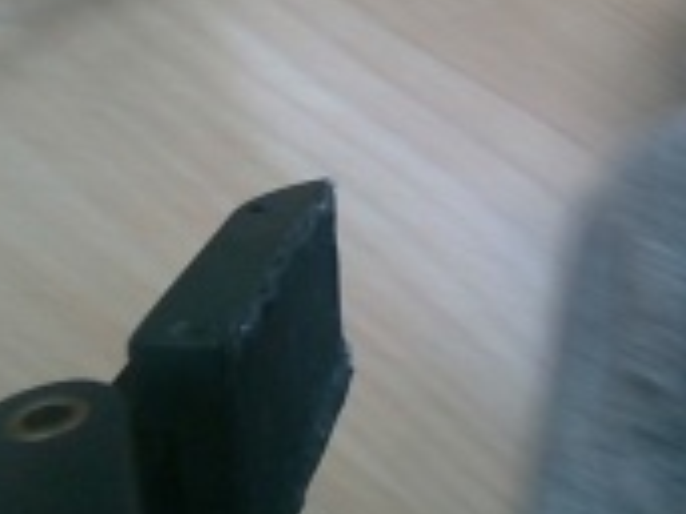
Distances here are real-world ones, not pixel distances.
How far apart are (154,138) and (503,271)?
89 mm

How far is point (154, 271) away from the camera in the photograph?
0.674 ft

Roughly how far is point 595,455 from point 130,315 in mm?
104

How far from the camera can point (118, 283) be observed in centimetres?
20.6

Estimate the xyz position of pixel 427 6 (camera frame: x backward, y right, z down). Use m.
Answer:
(-0.216, 0.021, -0.063)

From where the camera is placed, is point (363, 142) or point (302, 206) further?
point (363, 142)

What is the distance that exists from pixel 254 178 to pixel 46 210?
48 millimetres

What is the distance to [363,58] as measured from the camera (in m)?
0.21

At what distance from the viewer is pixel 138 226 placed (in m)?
0.21

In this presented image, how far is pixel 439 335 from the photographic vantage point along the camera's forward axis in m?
0.19

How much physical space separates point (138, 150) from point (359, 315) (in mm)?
68

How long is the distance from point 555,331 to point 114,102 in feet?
0.39

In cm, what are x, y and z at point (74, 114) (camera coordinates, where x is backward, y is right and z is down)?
(-22.4, -6.3, -3.5)

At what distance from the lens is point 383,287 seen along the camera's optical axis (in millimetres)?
194

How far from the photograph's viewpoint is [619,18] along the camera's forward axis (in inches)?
8.09

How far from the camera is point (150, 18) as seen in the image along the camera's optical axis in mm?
230

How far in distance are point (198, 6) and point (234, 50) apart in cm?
1.7

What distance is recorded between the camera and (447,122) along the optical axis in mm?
204

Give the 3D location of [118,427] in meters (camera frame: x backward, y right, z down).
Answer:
(-0.070, -0.016, 0.012)
